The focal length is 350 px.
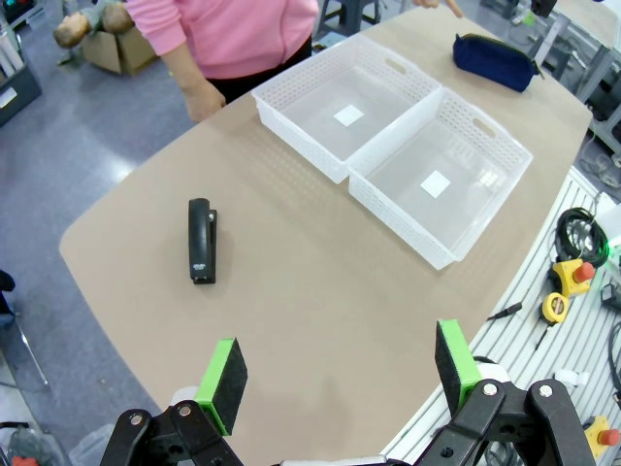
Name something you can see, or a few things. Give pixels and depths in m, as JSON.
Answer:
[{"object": "black stapler", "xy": [200, 240], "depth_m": 0.470}]

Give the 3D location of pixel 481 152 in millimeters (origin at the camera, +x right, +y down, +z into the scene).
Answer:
(330, -168, 618)

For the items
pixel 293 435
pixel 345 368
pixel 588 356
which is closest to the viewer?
pixel 293 435

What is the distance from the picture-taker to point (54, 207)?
1533mm

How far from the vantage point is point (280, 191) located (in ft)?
1.849

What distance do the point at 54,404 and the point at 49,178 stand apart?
1.239 m

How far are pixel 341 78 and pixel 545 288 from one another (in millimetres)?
644

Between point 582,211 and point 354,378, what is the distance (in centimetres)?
72.3

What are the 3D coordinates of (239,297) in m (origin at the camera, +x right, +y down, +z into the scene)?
(-0.104, 0.083, 0.490)

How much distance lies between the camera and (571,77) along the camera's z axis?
2.114 metres

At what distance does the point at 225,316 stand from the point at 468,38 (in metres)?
0.782

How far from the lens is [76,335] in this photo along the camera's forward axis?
1271 millimetres

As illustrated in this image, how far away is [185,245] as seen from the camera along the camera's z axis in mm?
517

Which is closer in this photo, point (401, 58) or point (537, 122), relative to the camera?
point (401, 58)

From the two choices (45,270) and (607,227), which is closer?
(607,227)

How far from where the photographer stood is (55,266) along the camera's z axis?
4.582ft

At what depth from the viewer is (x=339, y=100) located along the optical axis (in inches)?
25.79

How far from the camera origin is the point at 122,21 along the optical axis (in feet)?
5.089
